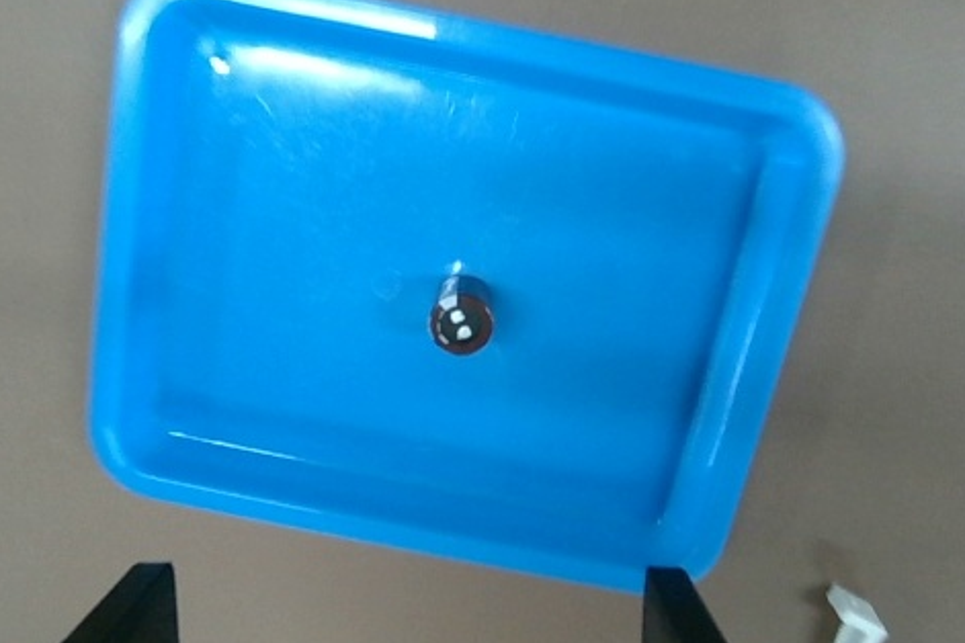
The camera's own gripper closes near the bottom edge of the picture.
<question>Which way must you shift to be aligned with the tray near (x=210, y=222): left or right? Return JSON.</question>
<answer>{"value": "left"}</answer>
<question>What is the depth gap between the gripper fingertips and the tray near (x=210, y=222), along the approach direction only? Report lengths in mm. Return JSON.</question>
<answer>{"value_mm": 246}</answer>
